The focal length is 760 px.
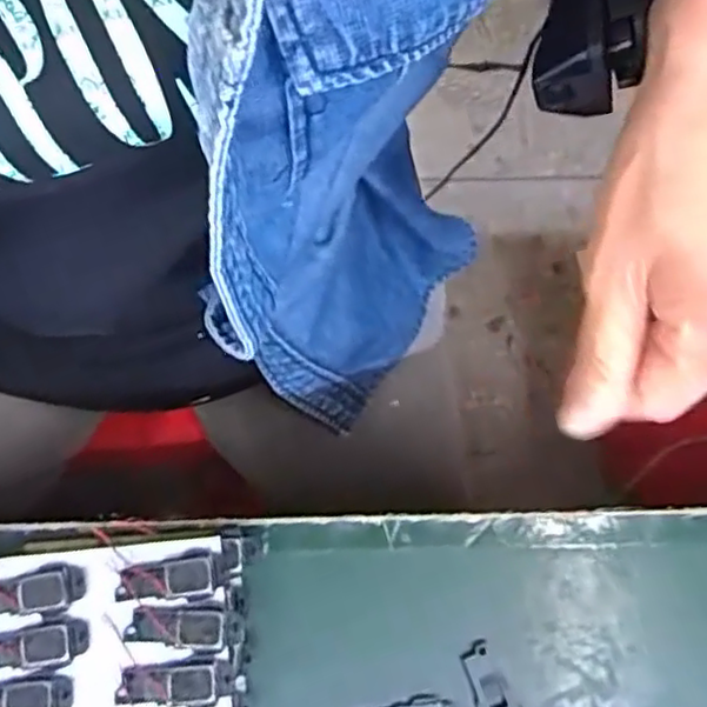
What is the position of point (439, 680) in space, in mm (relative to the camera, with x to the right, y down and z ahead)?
(32, 122, 294)

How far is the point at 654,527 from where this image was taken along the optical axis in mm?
314

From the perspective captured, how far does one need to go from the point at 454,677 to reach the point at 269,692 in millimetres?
69

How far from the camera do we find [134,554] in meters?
0.277

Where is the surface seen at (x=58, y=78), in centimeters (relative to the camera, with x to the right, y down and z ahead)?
(-7.3, -6.8, 18.2)

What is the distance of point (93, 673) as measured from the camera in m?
0.268

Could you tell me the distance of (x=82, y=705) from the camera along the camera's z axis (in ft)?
0.869

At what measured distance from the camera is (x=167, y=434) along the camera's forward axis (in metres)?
0.618

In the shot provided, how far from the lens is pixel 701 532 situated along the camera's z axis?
0.315 m

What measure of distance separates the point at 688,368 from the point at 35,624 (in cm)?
23.9

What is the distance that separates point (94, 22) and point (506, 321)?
943 mm

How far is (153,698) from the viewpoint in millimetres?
265

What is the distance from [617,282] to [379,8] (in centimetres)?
13.1

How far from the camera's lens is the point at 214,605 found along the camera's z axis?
275 millimetres

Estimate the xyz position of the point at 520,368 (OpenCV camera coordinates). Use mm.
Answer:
(227, 20, 1059)

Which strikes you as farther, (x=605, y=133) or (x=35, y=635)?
(x=605, y=133)

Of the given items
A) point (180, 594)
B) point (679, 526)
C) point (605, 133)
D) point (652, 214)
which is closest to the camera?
point (652, 214)

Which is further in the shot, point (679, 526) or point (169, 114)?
point (679, 526)

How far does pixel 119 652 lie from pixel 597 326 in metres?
0.202

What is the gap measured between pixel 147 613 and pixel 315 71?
195 mm

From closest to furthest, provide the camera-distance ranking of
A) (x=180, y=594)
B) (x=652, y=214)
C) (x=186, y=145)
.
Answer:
(x=186, y=145), (x=652, y=214), (x=180, y=594)

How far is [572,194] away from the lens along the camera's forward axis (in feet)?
3.649

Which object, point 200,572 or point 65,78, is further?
point 200,572
